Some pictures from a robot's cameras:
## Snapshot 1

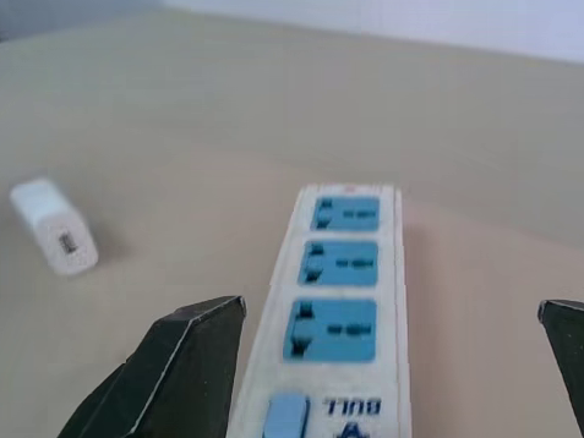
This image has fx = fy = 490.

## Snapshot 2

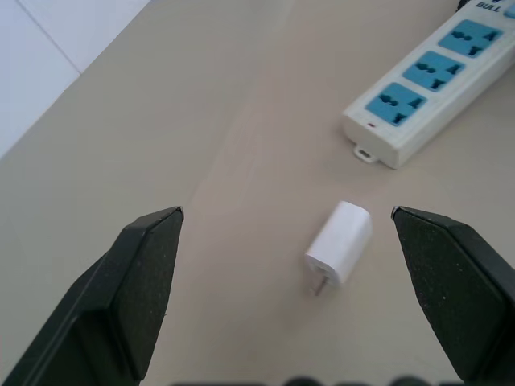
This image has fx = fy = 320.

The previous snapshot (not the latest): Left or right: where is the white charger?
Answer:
left
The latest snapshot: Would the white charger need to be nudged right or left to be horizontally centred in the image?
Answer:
left
